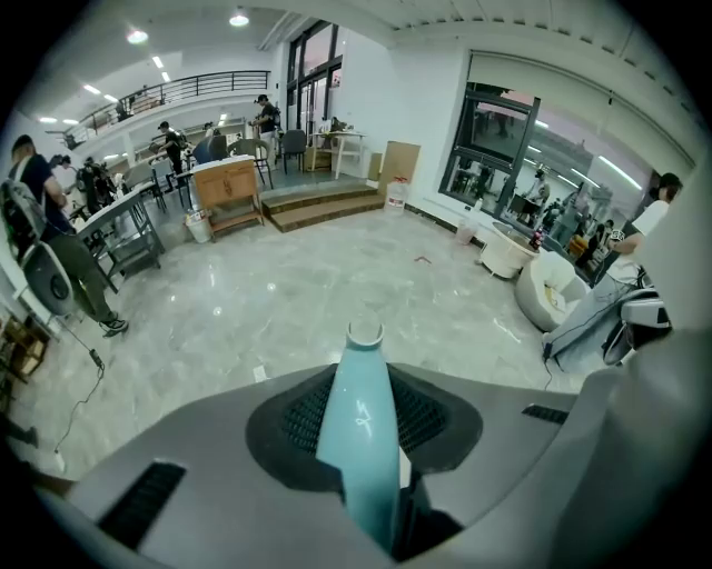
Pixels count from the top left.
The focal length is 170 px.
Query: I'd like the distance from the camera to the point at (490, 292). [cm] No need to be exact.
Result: 128 cm
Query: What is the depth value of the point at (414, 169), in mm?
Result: 2048 mm
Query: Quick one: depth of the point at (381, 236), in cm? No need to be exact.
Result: 172 cm
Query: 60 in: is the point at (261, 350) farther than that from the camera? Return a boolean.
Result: false
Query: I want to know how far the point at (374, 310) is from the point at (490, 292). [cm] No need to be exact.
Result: 112 cm
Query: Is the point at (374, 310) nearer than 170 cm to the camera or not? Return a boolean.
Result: true
